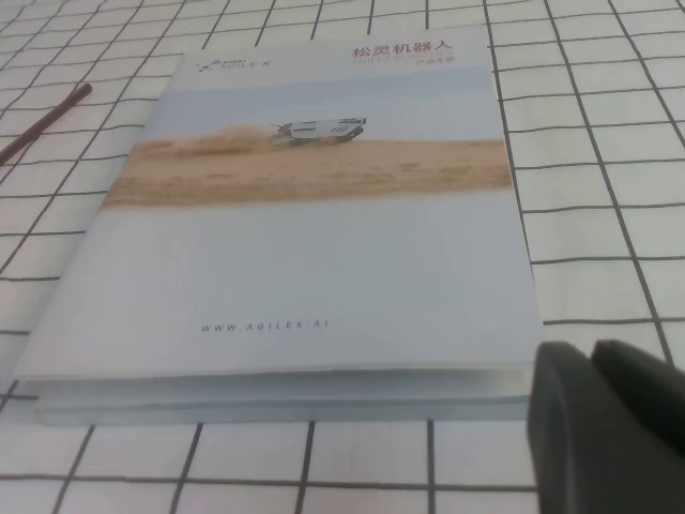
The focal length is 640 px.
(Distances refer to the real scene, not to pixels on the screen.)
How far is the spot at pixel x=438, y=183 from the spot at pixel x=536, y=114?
12.0 cm

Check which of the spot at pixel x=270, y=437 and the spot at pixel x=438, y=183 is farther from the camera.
the spot at pixel x=438, y=183

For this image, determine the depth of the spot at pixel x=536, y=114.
40.5 cm

